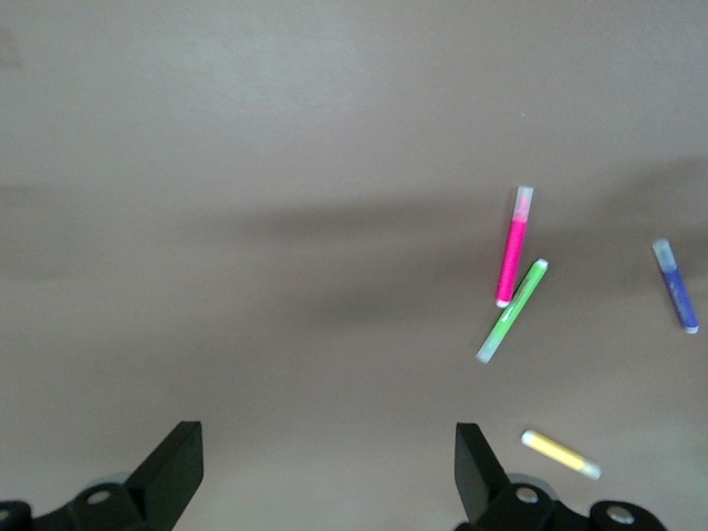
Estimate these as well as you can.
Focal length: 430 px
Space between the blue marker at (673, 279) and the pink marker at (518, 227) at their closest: 16.3 cm
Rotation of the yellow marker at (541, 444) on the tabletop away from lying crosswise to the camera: 33 degrees
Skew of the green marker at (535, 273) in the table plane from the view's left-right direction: 66 degrees
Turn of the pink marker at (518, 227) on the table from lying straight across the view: 83 degrees
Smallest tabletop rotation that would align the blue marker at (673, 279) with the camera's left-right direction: 60 degrees
